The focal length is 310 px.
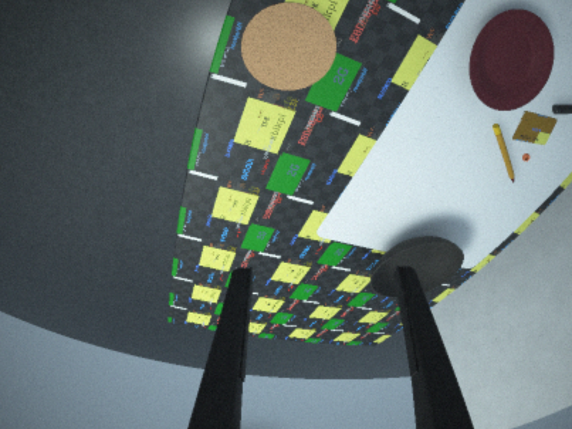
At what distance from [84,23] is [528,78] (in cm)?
140.3

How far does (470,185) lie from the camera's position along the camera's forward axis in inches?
17.96

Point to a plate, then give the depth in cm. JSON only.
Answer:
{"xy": [511, 60], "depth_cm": 29.1}

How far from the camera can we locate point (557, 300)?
61.3 cm

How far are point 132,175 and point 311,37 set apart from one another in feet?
4.71

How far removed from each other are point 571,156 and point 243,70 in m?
0.59

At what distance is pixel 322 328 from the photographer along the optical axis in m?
0.85

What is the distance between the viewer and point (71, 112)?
117.9 centimetres

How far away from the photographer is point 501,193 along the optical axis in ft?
1.55

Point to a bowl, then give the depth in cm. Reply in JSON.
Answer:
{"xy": [423, 259], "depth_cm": 59.9}

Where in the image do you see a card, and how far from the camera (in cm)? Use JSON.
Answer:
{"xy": [534, 128], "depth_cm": 36.6}

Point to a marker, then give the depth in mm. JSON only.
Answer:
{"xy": [504, 151], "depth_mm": 389}

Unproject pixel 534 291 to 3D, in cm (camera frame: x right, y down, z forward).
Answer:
(73.4, 23.7, 69.7)

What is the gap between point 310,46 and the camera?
0.30 metres

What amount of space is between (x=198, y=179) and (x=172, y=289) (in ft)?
1.14

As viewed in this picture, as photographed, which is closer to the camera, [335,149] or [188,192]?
[335,149]

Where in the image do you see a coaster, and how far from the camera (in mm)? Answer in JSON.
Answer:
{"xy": [288, 46], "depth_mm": 302}

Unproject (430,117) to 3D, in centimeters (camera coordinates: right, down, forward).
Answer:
(19.1, -12.9, 36.8)

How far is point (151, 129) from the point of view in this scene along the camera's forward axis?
128.6cm

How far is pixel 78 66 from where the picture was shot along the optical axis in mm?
1021
